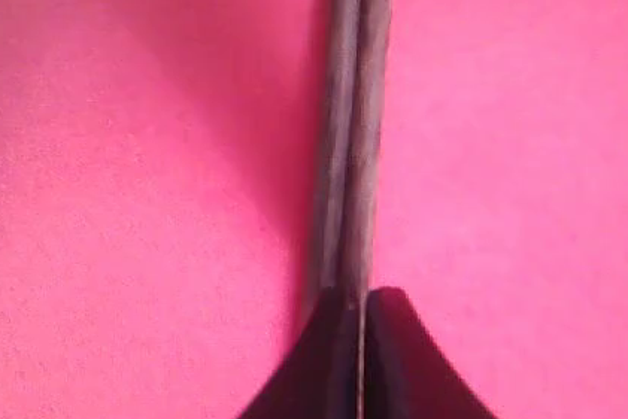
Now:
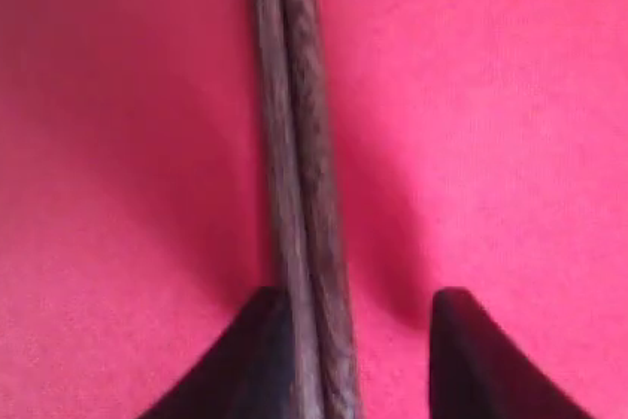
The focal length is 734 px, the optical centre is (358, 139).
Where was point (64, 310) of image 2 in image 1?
[109, 281]
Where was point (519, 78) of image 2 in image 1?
[580, 135]
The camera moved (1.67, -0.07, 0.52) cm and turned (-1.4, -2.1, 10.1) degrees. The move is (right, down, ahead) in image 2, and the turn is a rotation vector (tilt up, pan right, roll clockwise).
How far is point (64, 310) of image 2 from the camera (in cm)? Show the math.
Same point in image 1: (109, 281)
Lens distortion: small
Without the rotation = (109, 281) rotated by (1.4, 2.1, -10.1) degrees = (166, 299)
Disparity in x = 166 − 64 = 102 px
Pixels from centre = 166 − 358 = -192 px
Depth = (focal length × move right − pixels from centre × move ahead) ÷ disparity = (734 × 1.67 − (-192) × 0.52) ÷ 102 = (1225.78 − (-99.84)) ÷ 102 = 1325.62 ÷ 102 = 13.0 cm
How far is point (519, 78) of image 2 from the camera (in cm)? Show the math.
Same point in image 1: (580, 135)
Lens distortion: small
Without the rotation = (580, 135) rotated by (1.4, 2.1, -10.1) degrees = (604, 75)
Disparity in x = 604 − 519 = 85 px
Pixels from centre = 604 − 358 = 246 px
Depth = (focal length × move right − pixels from centre × move ahead) ÷ disparity = (734 × 1.67 − 246 × 0.52) ÷ 85 = (1225.78 − 127.92) ÷ 85 = 1097.86 ÷ 85 = 12.9 cm
